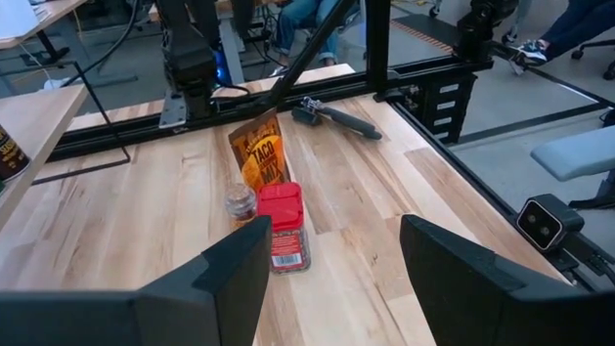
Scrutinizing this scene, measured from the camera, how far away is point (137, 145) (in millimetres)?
611

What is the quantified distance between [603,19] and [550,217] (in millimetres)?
2627

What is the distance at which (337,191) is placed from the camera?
0.46 m

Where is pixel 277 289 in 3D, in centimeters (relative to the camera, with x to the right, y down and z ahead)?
(-3.3, 12.8, 34.4)

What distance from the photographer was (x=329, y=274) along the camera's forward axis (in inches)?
13.87

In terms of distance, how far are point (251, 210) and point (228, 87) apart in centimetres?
41.5

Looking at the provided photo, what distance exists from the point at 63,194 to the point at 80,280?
0.681 ft

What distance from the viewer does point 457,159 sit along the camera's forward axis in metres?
0.48

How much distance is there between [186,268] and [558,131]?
224.8cm

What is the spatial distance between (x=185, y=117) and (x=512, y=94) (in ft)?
7.49

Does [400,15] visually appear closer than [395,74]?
No

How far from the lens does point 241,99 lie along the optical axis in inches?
26.15

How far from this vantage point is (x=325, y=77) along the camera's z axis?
75.4 centimetres

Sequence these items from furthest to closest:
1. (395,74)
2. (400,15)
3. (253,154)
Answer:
(400,15) > (395,74) > (253,154)

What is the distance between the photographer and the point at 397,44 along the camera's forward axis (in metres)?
3.04

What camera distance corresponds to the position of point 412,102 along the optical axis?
0.71 m

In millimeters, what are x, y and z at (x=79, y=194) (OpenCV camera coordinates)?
(-369, 34, 513)

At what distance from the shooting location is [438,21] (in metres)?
3.50

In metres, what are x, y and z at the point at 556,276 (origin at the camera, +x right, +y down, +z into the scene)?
(0.258, 0.107, 0.320)

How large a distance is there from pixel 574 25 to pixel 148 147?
2.74 m

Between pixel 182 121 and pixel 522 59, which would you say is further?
pixel 522 59

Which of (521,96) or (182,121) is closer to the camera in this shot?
(182,121)

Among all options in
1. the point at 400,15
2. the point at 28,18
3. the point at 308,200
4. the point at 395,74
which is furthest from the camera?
the point at 400,15
